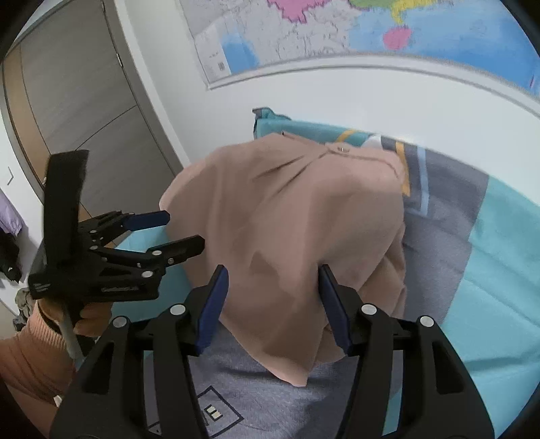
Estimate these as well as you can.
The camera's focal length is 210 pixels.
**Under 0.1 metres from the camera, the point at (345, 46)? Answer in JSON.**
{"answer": false}

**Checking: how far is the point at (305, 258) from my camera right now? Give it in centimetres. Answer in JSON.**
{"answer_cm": 12.8}

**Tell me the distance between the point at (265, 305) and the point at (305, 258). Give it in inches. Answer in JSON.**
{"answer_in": 1.6}

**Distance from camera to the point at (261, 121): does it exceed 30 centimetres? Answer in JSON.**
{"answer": true}

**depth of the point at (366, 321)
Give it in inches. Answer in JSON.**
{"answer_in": 2.6}

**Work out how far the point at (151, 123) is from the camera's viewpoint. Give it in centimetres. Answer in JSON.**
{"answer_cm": 90.7}

